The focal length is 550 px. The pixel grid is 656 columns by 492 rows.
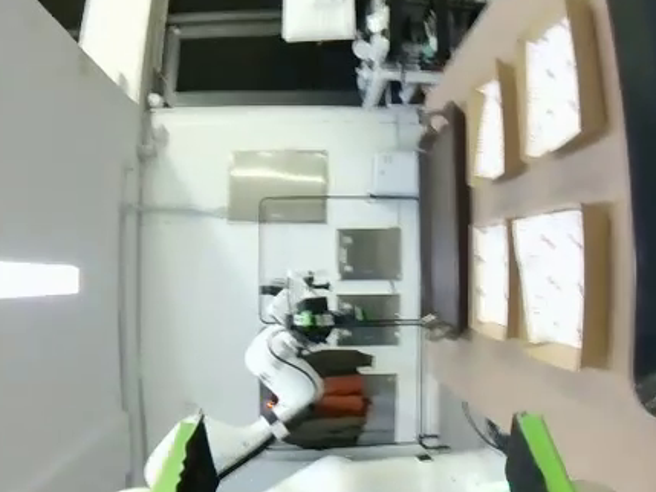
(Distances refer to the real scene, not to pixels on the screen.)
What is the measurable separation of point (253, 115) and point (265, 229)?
100.8 cm

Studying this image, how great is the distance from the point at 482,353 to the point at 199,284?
3.867 metres

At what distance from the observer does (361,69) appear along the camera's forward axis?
362.6 centimetres

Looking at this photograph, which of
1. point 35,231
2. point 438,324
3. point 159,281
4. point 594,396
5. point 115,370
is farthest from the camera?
point 159,281

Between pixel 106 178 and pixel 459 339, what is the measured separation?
11.343 ft

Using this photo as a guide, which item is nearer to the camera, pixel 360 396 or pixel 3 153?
pixel 3 153

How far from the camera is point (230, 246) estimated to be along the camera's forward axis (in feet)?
14.690

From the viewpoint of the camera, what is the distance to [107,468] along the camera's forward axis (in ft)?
11.174

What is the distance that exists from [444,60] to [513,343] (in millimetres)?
2827

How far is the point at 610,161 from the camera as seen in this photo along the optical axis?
1.412ft

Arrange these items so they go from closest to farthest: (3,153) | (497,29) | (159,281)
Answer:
(497,29) < (3,153) < (159,281)

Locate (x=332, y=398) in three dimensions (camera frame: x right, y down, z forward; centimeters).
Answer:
(3.1, 113.6, 404.5)

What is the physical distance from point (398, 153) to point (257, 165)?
46.51 inches

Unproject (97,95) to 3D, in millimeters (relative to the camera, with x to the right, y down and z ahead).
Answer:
(-1604, -1057, 3545)

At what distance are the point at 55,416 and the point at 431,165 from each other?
2.728 m

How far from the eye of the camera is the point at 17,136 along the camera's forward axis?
100.89 inches

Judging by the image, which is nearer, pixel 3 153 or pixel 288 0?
pixel 3 153

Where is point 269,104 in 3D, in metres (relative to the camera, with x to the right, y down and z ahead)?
(-0.507, -1.229, 4.702)

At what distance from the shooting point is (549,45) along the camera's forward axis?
0.524 m

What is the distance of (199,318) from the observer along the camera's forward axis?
14.433 ft

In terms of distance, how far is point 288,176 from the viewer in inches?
180.16

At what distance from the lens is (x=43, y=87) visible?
281.2 cm

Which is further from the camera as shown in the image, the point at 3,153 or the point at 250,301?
the point at 250,301
